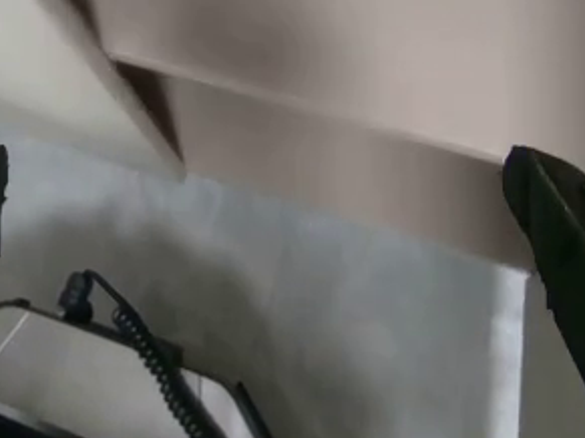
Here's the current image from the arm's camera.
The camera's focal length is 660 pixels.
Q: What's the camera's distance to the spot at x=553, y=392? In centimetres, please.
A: 62.6 centimetres
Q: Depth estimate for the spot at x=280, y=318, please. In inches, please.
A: 32.2 inches
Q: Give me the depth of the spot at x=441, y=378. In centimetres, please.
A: 79.5 centimetres
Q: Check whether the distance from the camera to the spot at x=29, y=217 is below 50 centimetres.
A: No
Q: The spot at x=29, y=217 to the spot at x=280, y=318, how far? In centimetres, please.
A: 36.2 centimetres
